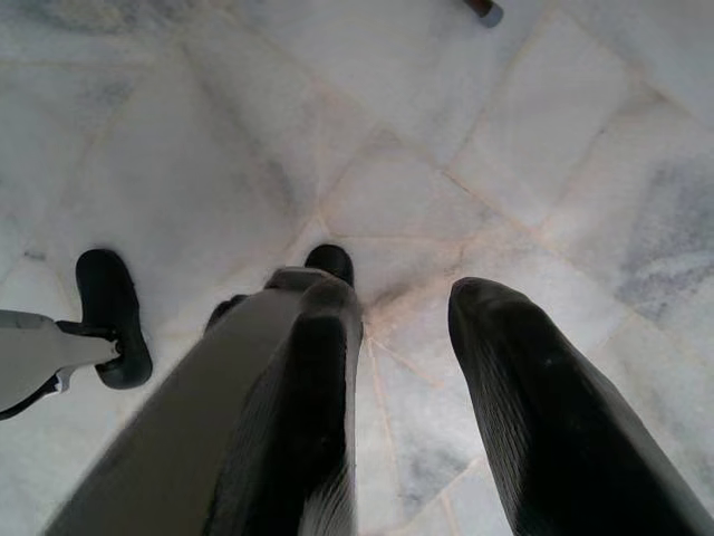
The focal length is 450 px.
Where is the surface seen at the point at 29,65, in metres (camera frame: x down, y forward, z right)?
(-0.281, 0.637, -0.465)

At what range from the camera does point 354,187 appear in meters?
0.622

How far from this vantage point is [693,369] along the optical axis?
2.023 feet

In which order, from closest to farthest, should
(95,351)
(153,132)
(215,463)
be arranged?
1. (215,463)
2. (95,351)
3. (153,132)

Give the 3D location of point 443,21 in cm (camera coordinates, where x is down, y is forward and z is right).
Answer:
(-32.8, 61.0, 11.6)

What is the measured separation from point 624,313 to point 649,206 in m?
0.150

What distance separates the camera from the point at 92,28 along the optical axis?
2.068ft

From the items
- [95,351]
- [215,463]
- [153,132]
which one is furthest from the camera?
[153,132]

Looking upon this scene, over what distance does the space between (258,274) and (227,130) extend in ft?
0.673

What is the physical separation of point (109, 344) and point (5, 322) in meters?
0.171

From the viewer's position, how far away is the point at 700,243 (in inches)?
24.02

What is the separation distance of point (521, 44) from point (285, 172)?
36.5 centimetres

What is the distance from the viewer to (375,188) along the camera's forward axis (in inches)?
24.46

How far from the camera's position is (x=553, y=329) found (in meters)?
0.076

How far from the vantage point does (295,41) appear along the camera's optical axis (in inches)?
24.37

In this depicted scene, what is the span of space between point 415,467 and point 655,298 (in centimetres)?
40.5

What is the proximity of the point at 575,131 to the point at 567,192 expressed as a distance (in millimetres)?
83

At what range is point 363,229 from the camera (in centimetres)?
62.4

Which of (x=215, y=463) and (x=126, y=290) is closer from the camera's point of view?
(x=215, y=463)

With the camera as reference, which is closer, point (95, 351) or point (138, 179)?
point (95, 351)

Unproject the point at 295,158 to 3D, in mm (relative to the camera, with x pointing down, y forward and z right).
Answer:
(-146, 625, -87)

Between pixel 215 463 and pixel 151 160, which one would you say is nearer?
pixel 215 463

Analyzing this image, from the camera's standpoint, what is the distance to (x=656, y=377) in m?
0.619
